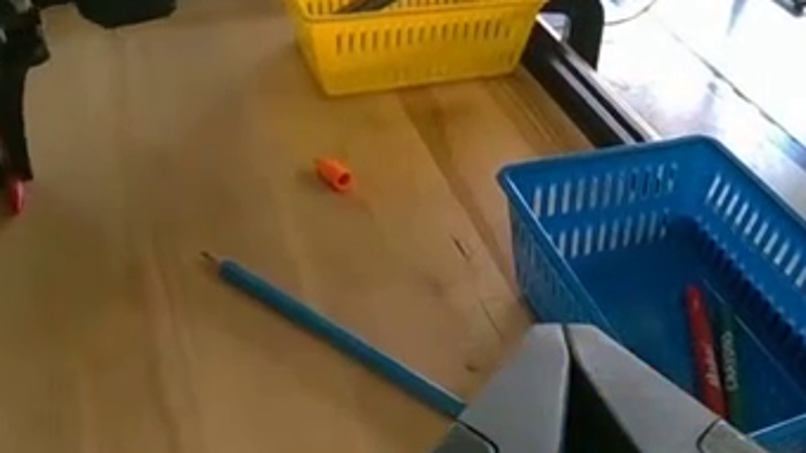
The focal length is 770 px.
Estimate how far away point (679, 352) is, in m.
0.328
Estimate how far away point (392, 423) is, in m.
0.287
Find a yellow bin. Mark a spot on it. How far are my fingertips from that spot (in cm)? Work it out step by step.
Where the fingertips would meet: pixel (573, 355), depth: about 10.9 cm
Yellow bin: pixel (449, 34), depth: about 45.7 cm
Ahead = object depth - fingertip depth = 45.7 - 10.9 = 34.8 cm
Right of the fingertips: about -4.0 cm
Down from the fingertips: about -13.1 cm
Distance = sqrt(ahead^2 + right^2 + down^2) = sqrt(34.8^2 + (-4.0)^2 + (-13.1)^2) = 37.4 cm
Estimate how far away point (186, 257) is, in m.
0.341
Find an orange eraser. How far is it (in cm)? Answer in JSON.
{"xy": [333, 171], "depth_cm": 38.9}
